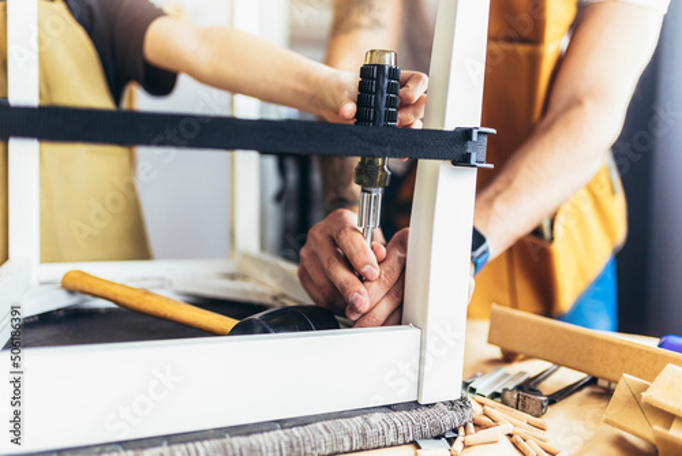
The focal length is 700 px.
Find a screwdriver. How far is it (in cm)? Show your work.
Pixel: (375, 116)
Edges: (367, 243), (381, 49)
Apparent span = √((381 - 367)² + (243 - 49)²) = 195 px
Actual span ≈ 17.2 cm
Distance from the camera = focal length × actual span / apparent span = 700 × 17.2 / 195 = 61.7 cm
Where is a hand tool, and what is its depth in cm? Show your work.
Pixel: (201, 314)
Edges: (62, 284), (337, 328)
Apparent span = √((337 - 62)² + (328 - 284)²) = 278 px
Actual span ≈ 28.3 cm
Distance from the camera = focal length × actual span / apparent span = 700 × 28.3 / 278 = 71.3 cm
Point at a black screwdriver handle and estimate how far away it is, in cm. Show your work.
Pixel: (378, 96)
Edges: (375, 124), (381, 64)
Apparent span = √((381 - 375)² + (124 - 64)²) = 60 px
Actual span ≈ 5.3 cm
Distance from the camera = focal length × actual span / apparent span = 700 × 5.3 / 60 = 61.8 cm
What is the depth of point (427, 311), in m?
0.629
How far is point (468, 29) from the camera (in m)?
0.608
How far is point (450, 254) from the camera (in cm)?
62.8
